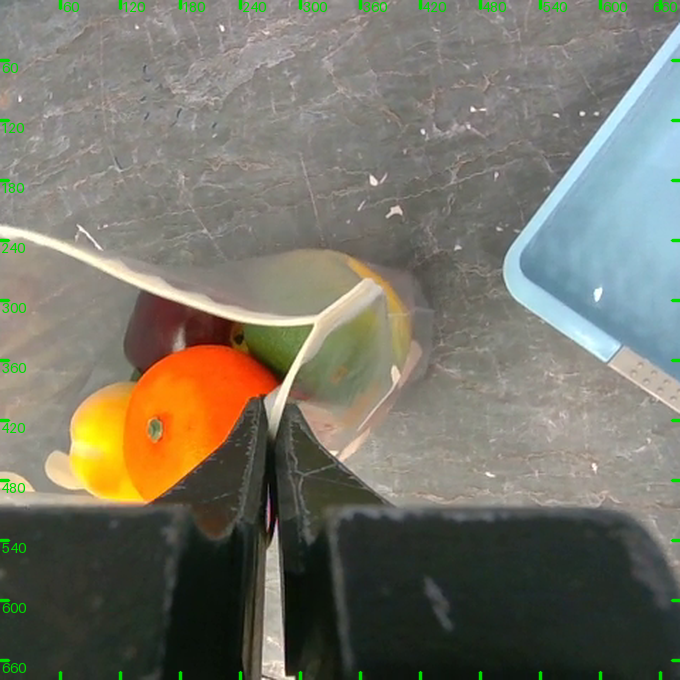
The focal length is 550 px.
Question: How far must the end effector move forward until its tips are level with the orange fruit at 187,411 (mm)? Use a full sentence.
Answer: For the fingertips to be even with the orange fruit at 187,411, the arm must advance 34mm.

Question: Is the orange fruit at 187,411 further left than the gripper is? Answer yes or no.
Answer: Yes.

